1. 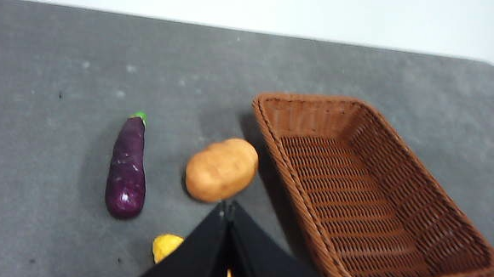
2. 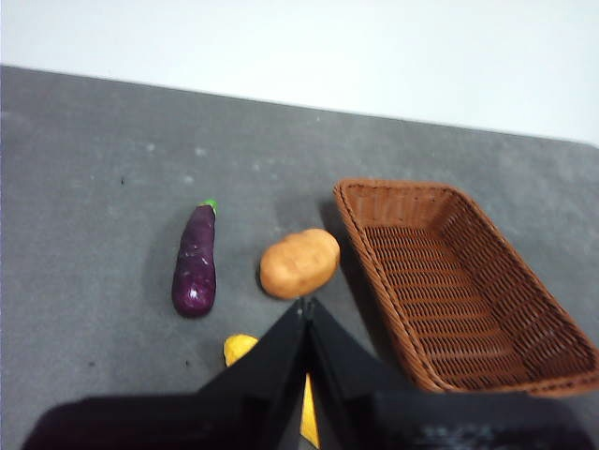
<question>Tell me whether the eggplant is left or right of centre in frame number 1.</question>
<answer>left</answer>
